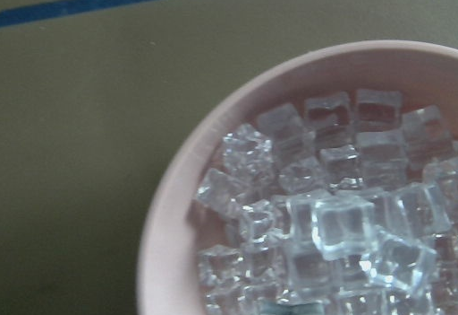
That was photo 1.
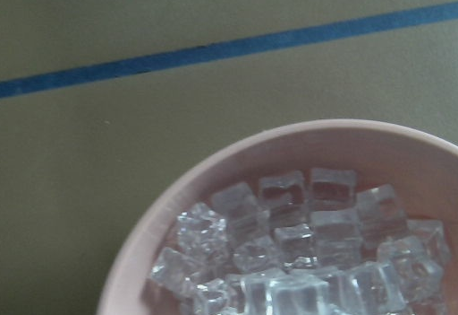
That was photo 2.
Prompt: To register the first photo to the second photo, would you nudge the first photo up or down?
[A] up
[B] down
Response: B

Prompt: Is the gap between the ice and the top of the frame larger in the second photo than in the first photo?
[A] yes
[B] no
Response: A

